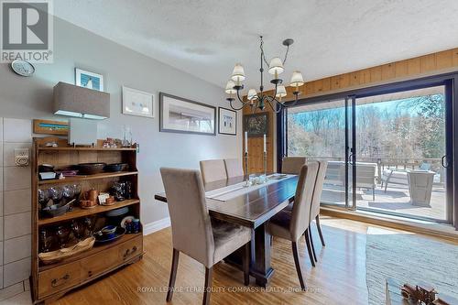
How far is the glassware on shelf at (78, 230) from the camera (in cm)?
180.3
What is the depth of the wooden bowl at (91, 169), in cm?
179.9
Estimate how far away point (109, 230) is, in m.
1.797
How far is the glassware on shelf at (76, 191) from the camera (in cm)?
183.5
